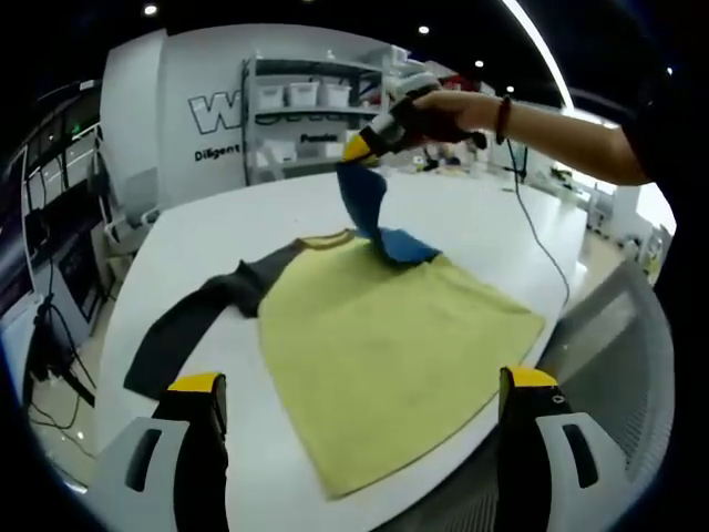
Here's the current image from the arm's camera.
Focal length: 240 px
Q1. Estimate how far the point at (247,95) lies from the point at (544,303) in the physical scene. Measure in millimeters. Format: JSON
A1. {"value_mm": 2828}

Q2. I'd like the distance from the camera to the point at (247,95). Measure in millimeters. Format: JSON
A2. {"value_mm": 1806}

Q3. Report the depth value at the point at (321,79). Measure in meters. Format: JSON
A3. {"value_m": 2.244}

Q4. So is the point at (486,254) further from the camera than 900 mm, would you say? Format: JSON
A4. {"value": false}

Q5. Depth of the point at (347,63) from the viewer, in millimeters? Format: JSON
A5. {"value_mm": 1770}

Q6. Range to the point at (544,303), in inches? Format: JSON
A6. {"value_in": 12.6}

